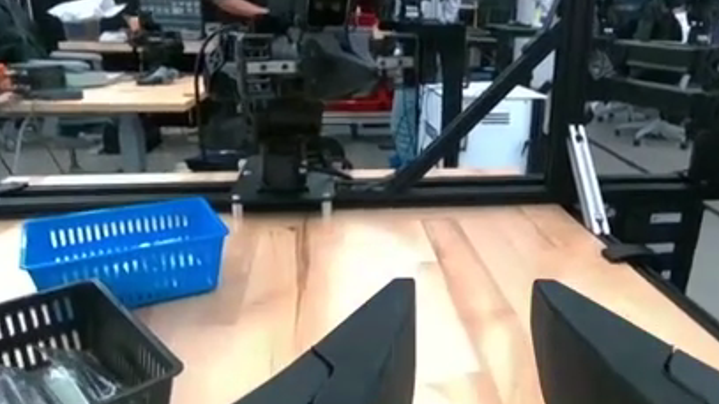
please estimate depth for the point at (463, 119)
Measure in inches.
27.9
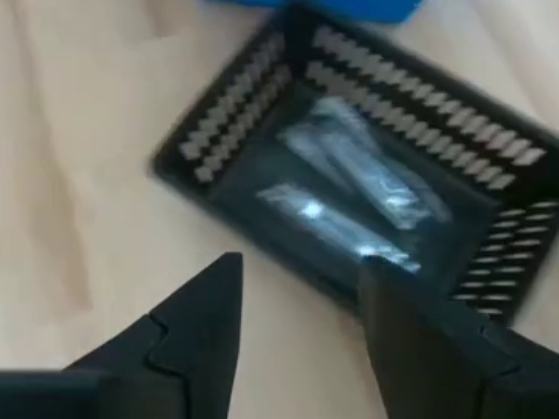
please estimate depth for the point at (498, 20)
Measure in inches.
11.4
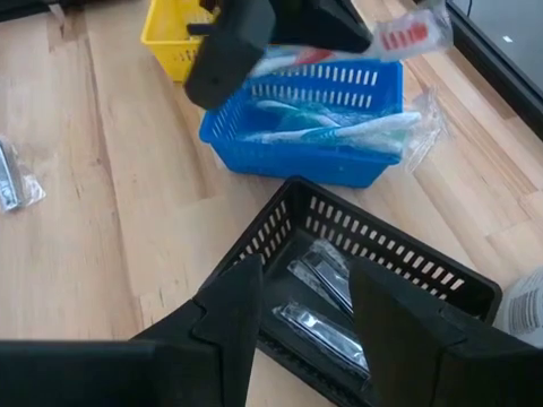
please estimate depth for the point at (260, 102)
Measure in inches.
14.2
